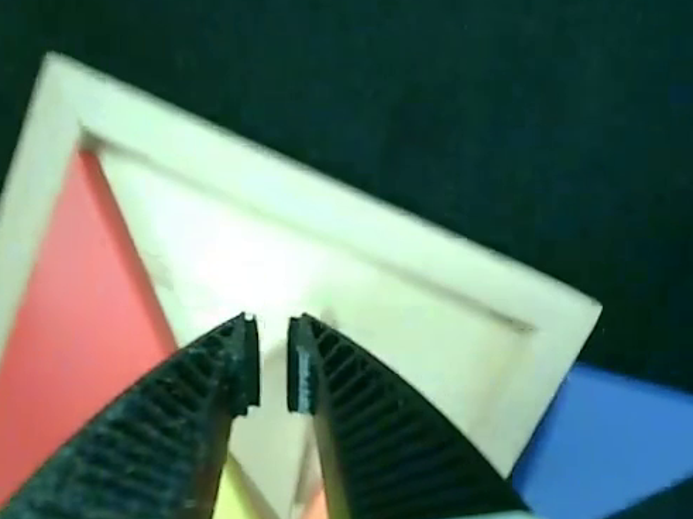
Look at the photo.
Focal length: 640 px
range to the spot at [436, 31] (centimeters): 13.1
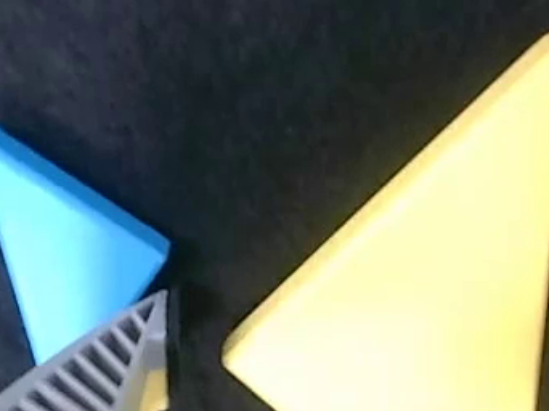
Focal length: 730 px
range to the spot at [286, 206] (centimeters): 11.6
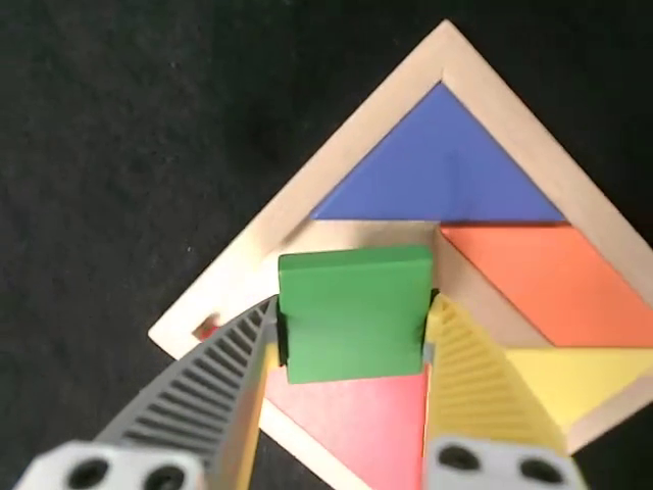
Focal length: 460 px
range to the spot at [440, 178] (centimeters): 12.1
